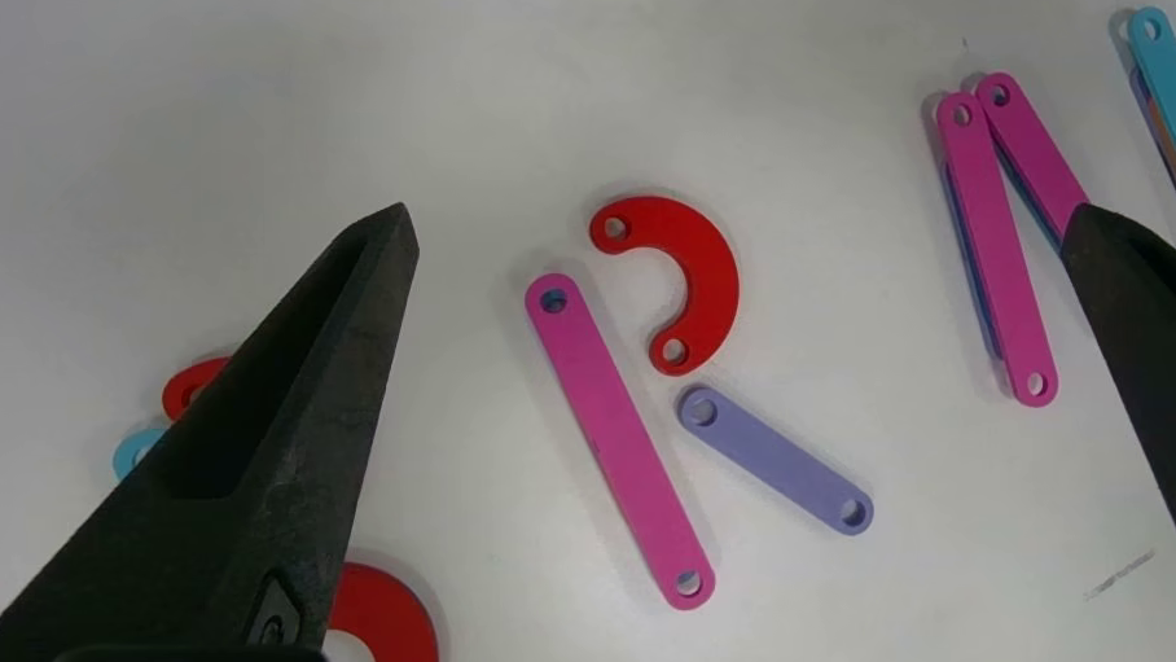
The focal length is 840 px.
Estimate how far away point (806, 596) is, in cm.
31.8
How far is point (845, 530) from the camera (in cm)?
32.0
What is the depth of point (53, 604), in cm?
6.6
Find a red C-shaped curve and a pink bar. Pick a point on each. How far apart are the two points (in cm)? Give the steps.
Red C-shaped curve: at (657, 223), depth ≈ 31.2 cm
Pink bar: at (560, 314), depth ≈ 29.6 cm
Difference across the image ≈ 4.7 cm
Depth difference = 31.2 − 29.6 = 1.6 cm
Distance = √(difference across the image² + depth difference²) = √(4.7² + 1.6²) = 5.0 cm
